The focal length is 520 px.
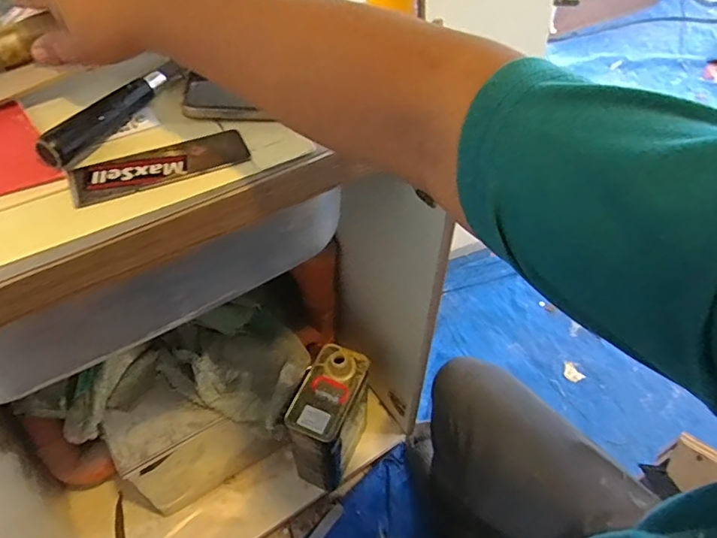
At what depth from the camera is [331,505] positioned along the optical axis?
1.066 metres

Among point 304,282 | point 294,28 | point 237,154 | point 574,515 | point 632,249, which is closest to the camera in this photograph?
point 632,249

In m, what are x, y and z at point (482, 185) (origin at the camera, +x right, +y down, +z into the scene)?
(0.059, -0.040, 0.246)

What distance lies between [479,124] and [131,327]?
36.7cm

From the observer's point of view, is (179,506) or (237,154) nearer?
(237,154)

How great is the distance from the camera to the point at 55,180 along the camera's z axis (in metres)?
0.388

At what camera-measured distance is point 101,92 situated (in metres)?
0.461

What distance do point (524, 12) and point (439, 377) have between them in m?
0.871

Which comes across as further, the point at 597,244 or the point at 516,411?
the point at 516,411

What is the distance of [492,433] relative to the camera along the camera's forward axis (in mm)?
620

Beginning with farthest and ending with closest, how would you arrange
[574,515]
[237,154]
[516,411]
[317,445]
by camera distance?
1. [317,445]
2. [516,411]
3. [574,515]
4. [237,154]

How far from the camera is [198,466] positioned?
38.72 inches

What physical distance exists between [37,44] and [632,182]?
46.2 cm

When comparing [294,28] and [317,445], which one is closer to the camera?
[294,28]

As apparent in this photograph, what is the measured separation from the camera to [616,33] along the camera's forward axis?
88.79 inches

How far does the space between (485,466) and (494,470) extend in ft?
0.046

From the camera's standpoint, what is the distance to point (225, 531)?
0.949m

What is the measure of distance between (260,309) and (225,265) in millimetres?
443

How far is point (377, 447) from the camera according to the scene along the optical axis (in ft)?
3.375

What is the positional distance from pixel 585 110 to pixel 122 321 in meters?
0.407

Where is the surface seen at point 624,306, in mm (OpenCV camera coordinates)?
(114, 16, 221)

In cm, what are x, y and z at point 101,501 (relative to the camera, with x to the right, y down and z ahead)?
(-50.1, 45.4, 100.6)

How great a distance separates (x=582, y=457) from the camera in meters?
0.564
